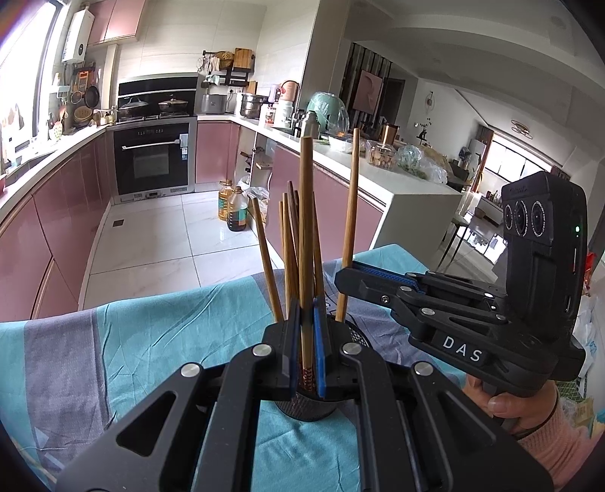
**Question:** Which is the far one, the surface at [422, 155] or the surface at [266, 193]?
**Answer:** the surface at [266, 193]

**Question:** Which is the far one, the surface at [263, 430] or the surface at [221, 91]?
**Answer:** the surface at [221, 91]

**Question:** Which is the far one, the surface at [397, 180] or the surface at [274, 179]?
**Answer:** the surface at [274, 179]

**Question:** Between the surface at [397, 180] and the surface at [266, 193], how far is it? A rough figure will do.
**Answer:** 1.0 m

